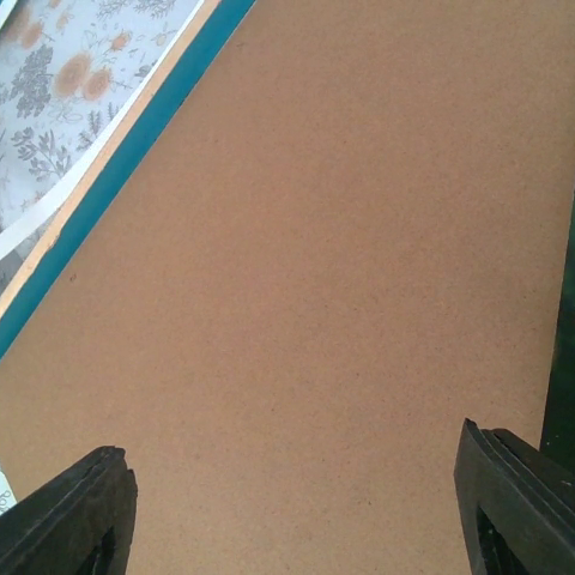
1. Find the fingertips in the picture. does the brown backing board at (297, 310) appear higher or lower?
higher
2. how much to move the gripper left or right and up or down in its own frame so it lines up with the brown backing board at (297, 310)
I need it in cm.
right 0.1 cm and down 3.9 cm
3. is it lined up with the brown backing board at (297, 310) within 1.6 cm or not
no
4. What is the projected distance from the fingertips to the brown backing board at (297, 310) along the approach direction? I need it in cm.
14.1 cm
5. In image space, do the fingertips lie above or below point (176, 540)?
above
